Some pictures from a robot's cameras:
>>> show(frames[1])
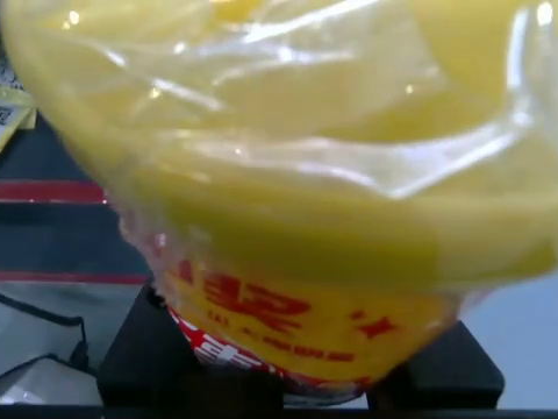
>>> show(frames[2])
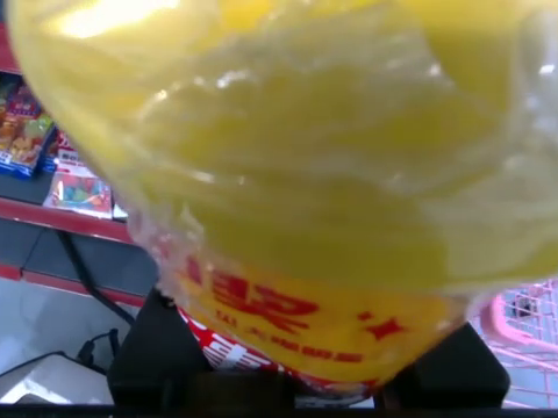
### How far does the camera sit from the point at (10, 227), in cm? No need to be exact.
That's 104cm.

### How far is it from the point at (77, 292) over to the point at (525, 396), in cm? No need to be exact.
The distance is about 123cm.

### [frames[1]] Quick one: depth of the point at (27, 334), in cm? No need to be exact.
Roughly 93cm from the viewpoint.

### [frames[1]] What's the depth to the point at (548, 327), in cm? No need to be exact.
Its depth is about 103cm.

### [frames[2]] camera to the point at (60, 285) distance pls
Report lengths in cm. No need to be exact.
103cm from the camera.

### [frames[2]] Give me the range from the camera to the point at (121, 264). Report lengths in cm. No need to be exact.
That's 103cm.

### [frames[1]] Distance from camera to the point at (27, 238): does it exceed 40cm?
Yes.

